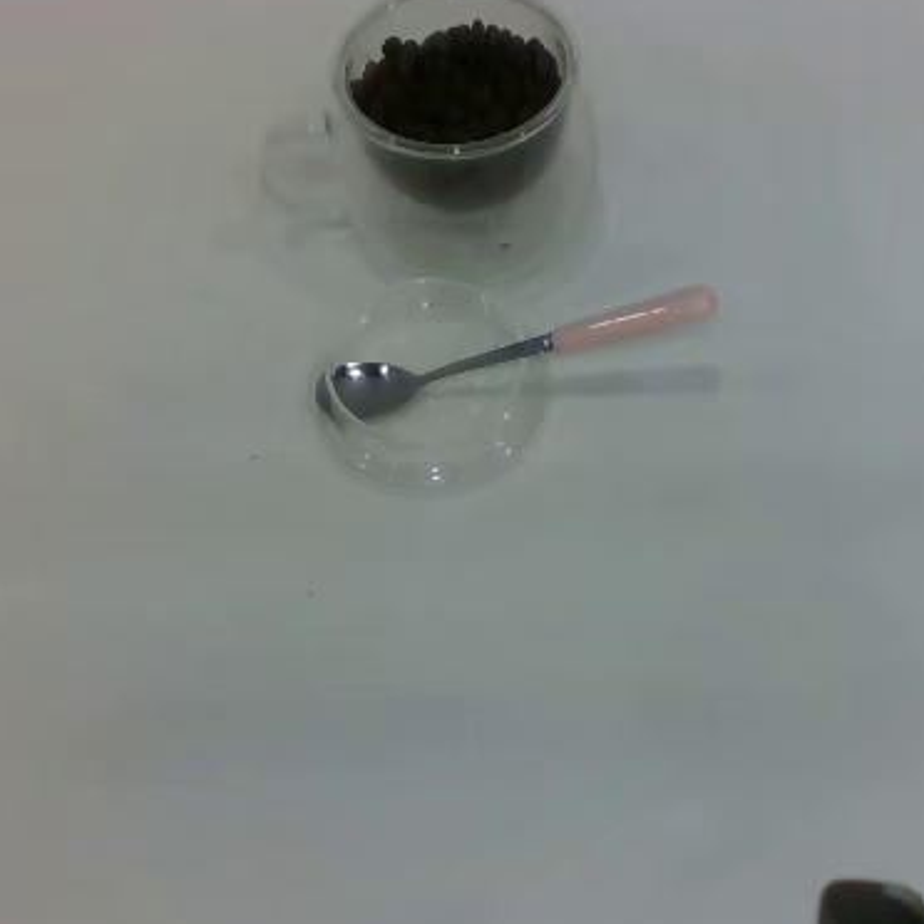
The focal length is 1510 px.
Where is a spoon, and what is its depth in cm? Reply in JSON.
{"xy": [371, 388], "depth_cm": 56.4}
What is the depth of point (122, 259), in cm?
60.2
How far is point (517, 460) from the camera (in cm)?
55.0
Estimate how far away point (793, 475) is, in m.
0.54
